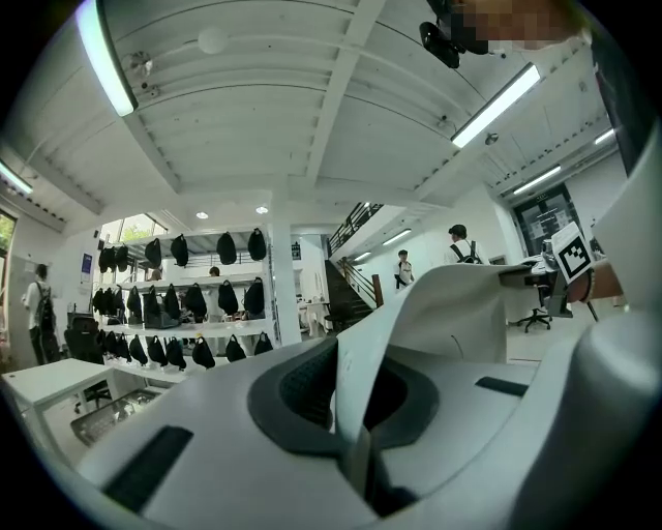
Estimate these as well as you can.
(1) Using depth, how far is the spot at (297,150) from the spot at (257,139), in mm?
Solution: 476 mm
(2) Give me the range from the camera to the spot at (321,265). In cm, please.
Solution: 383.6 cm
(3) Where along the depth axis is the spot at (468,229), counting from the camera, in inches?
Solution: 107.6 in
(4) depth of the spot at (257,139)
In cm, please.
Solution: 131.4 cm
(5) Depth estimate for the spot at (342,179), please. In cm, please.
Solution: 222.4 cm
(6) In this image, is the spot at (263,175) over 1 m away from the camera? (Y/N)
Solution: Y
